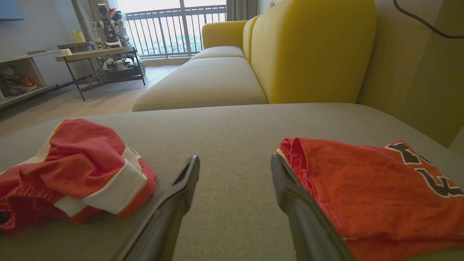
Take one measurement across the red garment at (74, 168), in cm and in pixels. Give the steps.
True size ≈ 12.3 cm
Edge pixels: (70, 119), (80, 222)
Size in pixels = sqrt((80 - 70)^2 + (222 - 119)^2) = 103 px
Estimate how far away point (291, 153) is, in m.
0.26
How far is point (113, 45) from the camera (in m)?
2.52
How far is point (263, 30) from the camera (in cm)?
92.4
